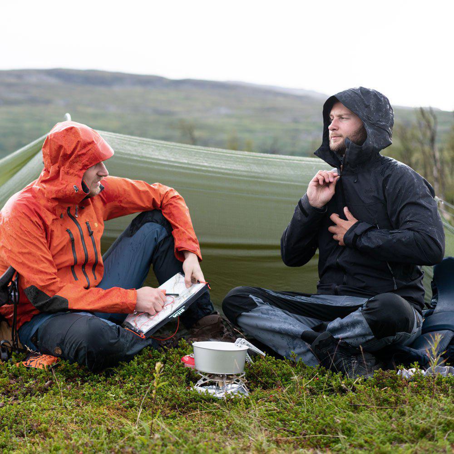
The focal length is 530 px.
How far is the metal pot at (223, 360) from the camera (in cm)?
235.0
